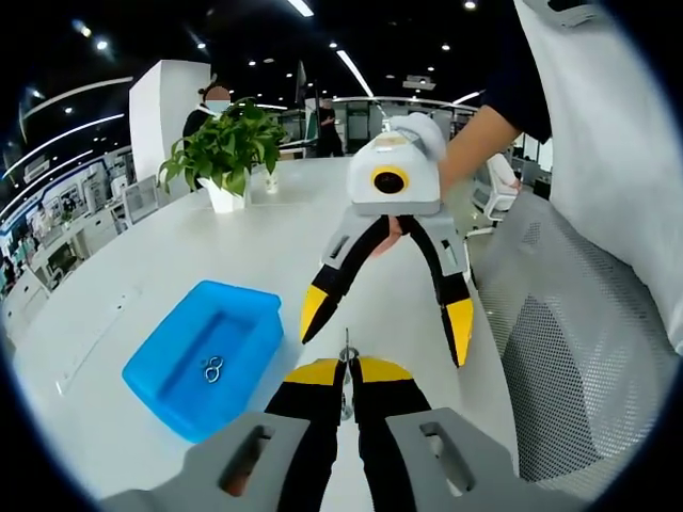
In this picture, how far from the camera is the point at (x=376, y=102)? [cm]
Its depth is about 480.7 centimetres.
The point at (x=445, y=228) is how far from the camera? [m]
0.179 metres.
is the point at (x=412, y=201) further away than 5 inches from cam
yes
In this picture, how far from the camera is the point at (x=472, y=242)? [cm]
Close to 193.6 centimetres.
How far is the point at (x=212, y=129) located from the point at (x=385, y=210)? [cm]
Looks like 58.0 centimetres.
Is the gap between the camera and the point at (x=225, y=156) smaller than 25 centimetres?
no
